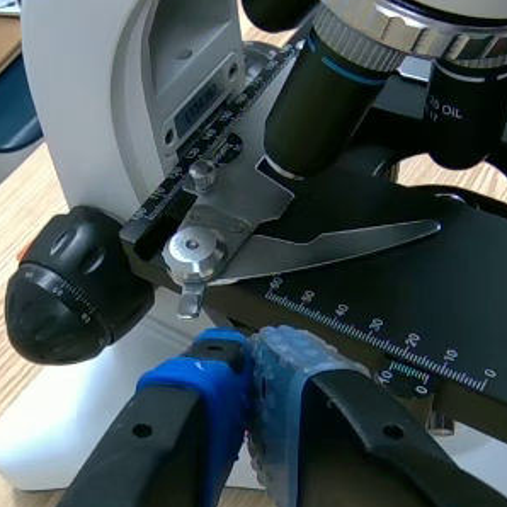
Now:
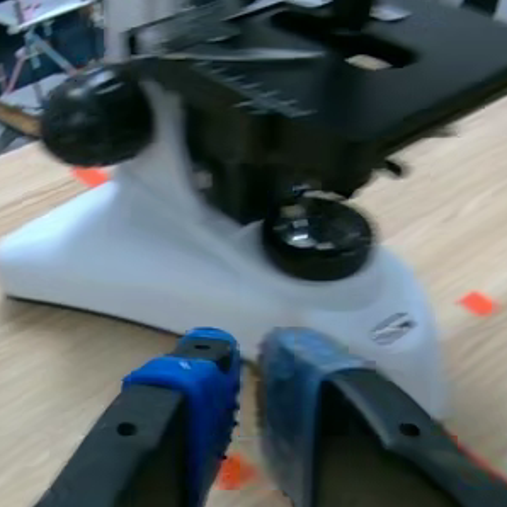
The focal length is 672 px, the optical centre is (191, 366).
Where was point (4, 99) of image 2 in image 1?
out of view
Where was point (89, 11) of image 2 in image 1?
out of view
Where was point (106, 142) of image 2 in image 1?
[107, 327]
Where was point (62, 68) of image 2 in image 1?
out of view
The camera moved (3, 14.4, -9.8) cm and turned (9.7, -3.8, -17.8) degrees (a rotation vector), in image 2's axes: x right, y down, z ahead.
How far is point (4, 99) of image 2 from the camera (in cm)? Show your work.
Same point in image 1: out of view, so can't triangulate
Depth ~ 128.1 cm
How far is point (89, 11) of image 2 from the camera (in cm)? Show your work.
Same point in image 1: out of view, so can't triangulate
Depth ~ 122.9 cm
